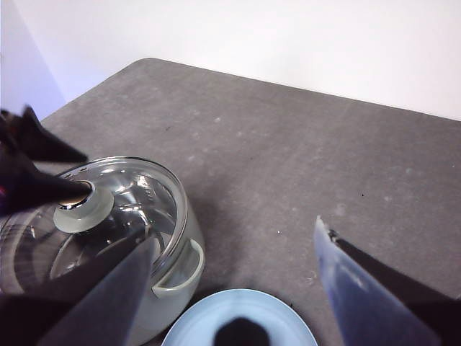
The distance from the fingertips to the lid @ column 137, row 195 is three hundred ninety-nine millimetres.
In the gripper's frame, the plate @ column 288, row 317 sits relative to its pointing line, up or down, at two hundred fifty-five millimetres down.
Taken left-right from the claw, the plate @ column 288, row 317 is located sixty-eight millimetres right.
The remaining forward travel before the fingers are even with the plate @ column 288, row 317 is two hundred nine millimetres.
